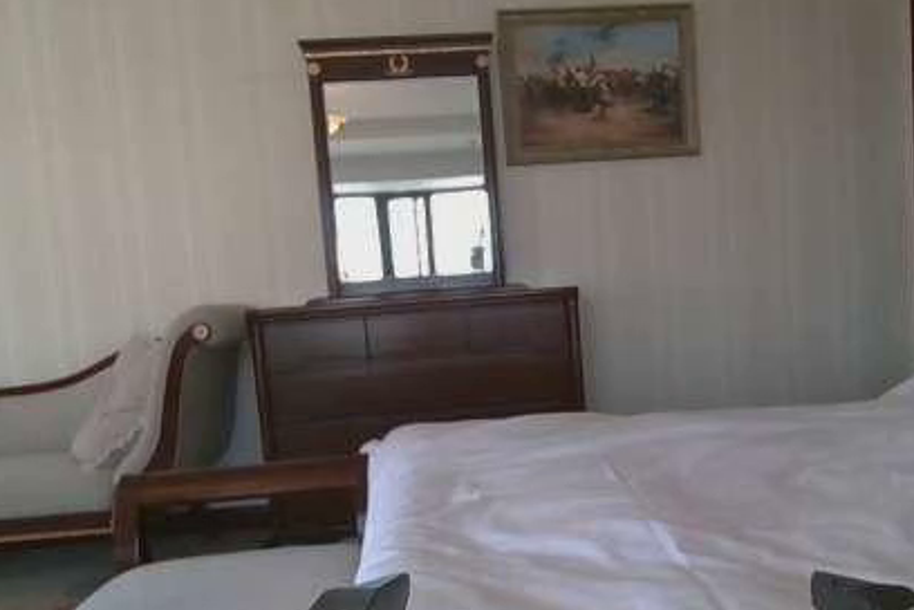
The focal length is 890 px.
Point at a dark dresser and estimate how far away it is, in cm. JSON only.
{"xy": [348, 366], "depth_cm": 308.3}
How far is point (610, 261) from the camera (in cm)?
366.1
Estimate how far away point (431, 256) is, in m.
3.515
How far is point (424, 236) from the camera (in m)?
3.505
